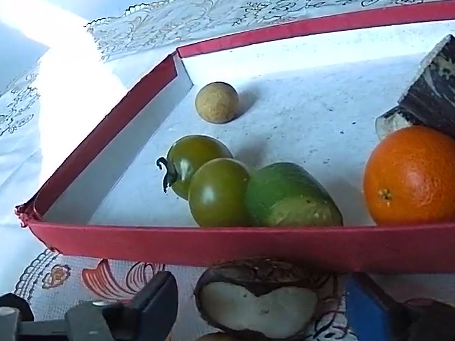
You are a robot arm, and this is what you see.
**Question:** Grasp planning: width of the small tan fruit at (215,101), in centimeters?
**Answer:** about 2.8 cm

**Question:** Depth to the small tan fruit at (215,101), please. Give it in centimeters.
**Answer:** about 29.3 cm

